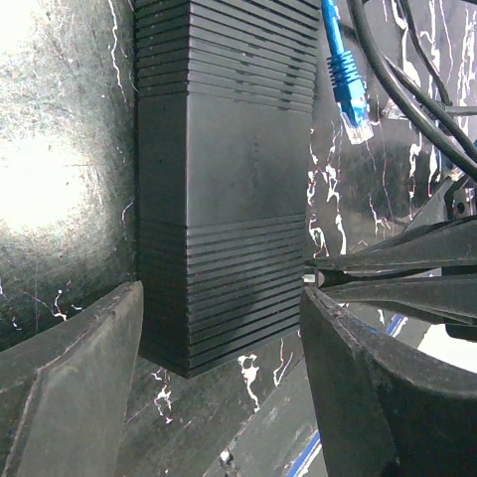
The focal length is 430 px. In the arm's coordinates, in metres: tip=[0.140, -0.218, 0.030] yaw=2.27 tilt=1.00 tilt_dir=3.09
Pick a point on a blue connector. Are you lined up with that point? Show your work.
Blue connector: pixel (349, 88)
Going straight down, the gripper lands at: (219, 293)
Error right in the image ≈ 0.096 m
Error up in the image ≈ 0.077 m
Image right, in the arm's axes = (cos(yaw), sin(yaw)) = (cos(2.27), sin(2.27)) = (-0.644, 0.765)
Image up, in the arm's axes = (-sin(yaw), cos(yaw)) = (-0.765, -0.644)
Move = error right × image right + error up × image up = 0.096 × (-0.644, 0.765) + 0.077 × (-0.765, -0.644) = (-0.121, 0.024) m
Target = tip + move = (0.140, -0.218) + (-0.121, 0.024) = (0.019, -0.194) m
Length of the move = √((-0.121)² + 0.024²) = 0.123 m
Lined up (within 0.02 m)? 0.123 ≥ 0.02, so no
